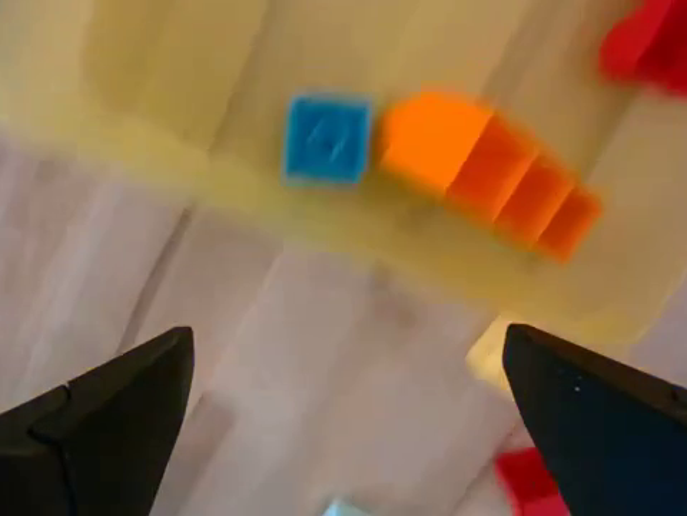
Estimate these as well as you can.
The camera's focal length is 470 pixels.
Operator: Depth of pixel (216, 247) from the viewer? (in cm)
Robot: Depth: 22.1 centimetres.
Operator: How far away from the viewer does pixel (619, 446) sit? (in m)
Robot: Roughly 0.076 metres from the viewpoint.
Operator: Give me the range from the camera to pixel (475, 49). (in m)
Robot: Pixel (475, 49) sits about 0.208 metres away.
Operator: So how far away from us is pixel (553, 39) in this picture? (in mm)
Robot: Estimated at 209 millimetres.
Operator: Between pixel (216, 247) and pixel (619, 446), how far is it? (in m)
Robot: I get 0.183 metres.
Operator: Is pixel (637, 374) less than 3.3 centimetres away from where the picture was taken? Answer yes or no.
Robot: No.
